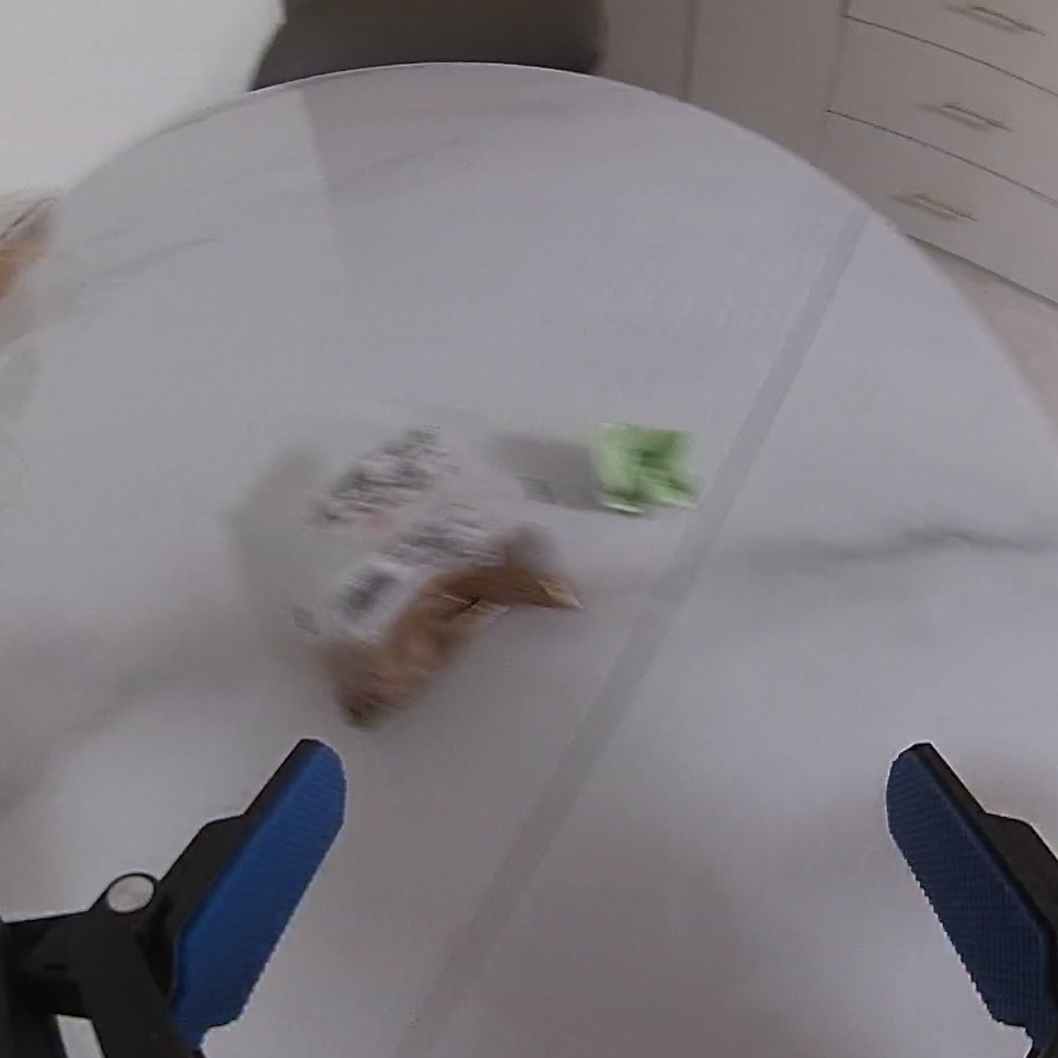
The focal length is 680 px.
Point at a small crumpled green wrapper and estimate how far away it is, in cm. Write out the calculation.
Pixel: (646, 468)
Edge pixels: (596, 472), (688, 460)
Size in the image = √((688 - 596)² + (472 - 460)²) = 93 px
Actual size ≈ 3.7 cm
Depth = focal length · actual size / size in the image = 680 · 3.7 / 93 = 27.1 cm
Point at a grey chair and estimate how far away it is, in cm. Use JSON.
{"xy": [451, 23], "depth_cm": 58.9}
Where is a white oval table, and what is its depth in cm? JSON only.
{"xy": [516, 296], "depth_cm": 31.9}
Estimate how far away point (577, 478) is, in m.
0.262
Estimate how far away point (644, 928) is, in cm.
18.2
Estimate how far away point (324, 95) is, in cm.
49.9
